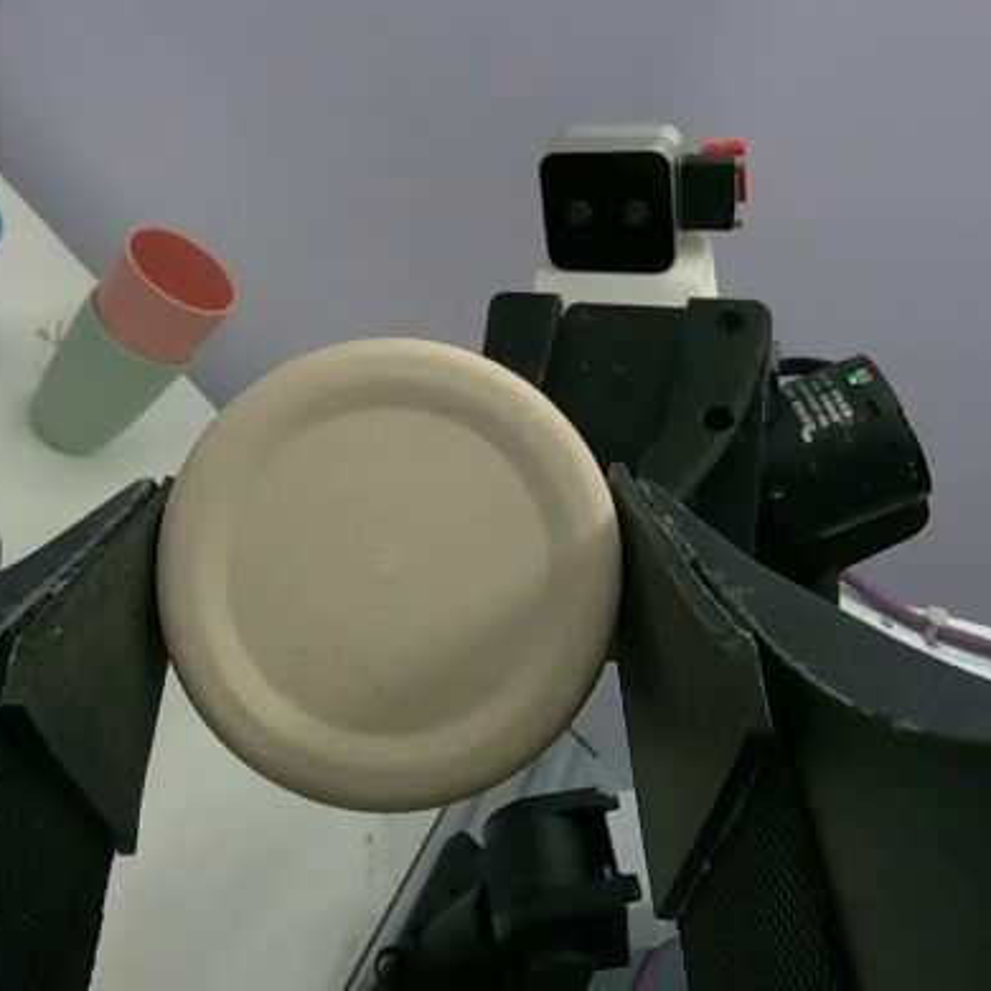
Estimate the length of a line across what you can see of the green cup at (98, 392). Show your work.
Real size ≈ 6.5 cm
Endpoints: (53, 356), (133, 420)
Size in pixels = √((133 − 53)² + (420 − 356)²) = 102 px
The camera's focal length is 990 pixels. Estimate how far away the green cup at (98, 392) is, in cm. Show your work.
Distance = focal length × real size ÷ size in pixels = 990 × 6.5 ÷ 102 = 63.1 cm
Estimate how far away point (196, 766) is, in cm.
56.7
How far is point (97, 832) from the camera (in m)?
0.11
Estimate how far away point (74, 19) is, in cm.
85.0
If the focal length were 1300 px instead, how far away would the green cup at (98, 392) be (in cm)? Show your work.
Distance = focal length × real size ÷ size in pixels = 1300 × 6.5 ÷ 102 = 82.8 cm
